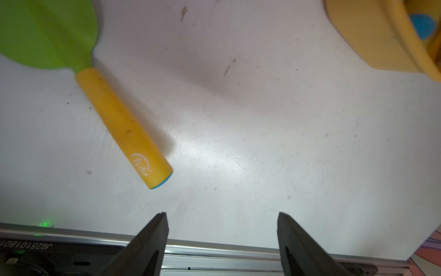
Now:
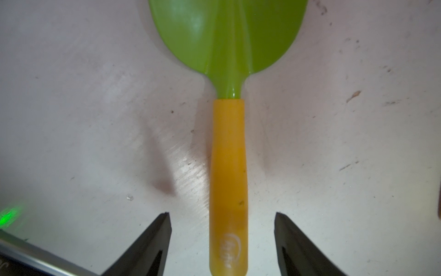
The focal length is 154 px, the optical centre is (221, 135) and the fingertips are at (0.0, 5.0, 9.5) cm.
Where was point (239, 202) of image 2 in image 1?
[126, 131]
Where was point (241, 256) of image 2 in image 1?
[152, 164]
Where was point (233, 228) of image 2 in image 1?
[132, 149]
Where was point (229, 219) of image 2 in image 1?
[126, 145]
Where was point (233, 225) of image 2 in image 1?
[131, 147]
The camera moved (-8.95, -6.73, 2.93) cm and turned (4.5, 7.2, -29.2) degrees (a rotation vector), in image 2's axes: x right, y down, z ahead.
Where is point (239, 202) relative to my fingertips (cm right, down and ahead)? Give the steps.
Same point in image 1: (126, 131)
Lens distortion: small
Corrected for the turn = (126, 131) rotated by (-4.5, -7.2, 29.2) degrees = (112, 88)
Disparity in x = 112 - 239 = -127 px
Pixels from centre = 112 - 221 = -109 px
Depth = (focal length × move right - pixels from centre × move ahead) / disparity = (154 × (-8.95) - (-109) × 2.93) / (-127) = (-1378.3 - (-319.37)) / (-127) = -1058.93 / (-127) = 8.3 cm
Right of the camera ≈ 1.0 cm
Down from the camera ≈ 3.4 cm
Offset = (right, down, depth) - fingertips = (1.0, 3.4, 8.3) - (0.0, 5.0, 9.5) = (1.0, -1.6, -1.2) cm
Between the fingers? no
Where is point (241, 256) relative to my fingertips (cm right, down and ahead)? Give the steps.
Same point in image 1: (152, 164)
Lens distortion: small
Corrected for the turn = (152, 164) rotated by (-4.5, -7.2, 29.2) degrees = (118, 133)
Disparity in x = 118 - 241 = -123 px
Pixels from centre = 118 - 221 = -103 px
Depth = (focal length × move right - pixels from centre × move ahead) / disparity = (154 × (-8.95) - (-103) × 2.93) / (-123) = (-1378.3 - (-301.79)) / (-123) = -1076.51 / (-123) = 8.8 cm
Right of the camera ≈ 1.2 cm
Down from the camera ≈ 6.4 cm
Offset = (right, down, depth) - fingertips = (1.2, 6.4, 8.8) - (0.0, 5.0, 9.5) = (1.2, 1.4, -0.7) cm
Between the fingers? yes
